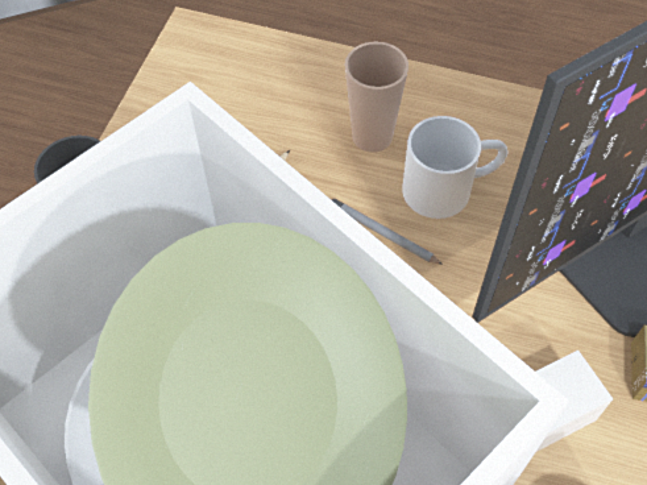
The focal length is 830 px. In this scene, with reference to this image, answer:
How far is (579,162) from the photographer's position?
58.9 centimetres

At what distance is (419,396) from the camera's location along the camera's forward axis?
2.357 ft

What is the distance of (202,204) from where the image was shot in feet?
2.665

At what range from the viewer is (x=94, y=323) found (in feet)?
2.644

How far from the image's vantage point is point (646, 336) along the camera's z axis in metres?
0.769

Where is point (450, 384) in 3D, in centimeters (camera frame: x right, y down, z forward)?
(10.0, 11.2, 65.0)

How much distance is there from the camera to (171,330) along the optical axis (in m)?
0.544

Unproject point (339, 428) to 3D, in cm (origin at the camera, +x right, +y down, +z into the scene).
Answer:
(1.2, 13.7, 60.3)

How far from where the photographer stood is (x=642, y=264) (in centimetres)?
84.7

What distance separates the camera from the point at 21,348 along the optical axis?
29.36 inches

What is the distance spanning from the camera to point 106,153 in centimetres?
66.5
